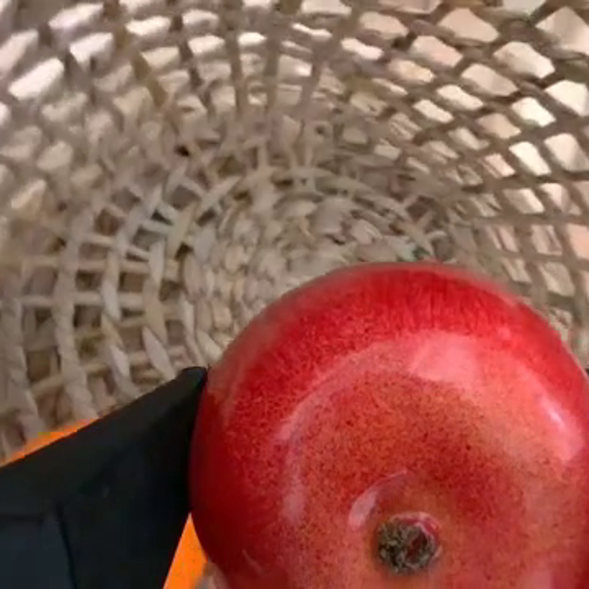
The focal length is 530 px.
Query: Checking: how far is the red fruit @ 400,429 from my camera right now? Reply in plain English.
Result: The red fruit @ 400,429 sits about 0.076 m away.
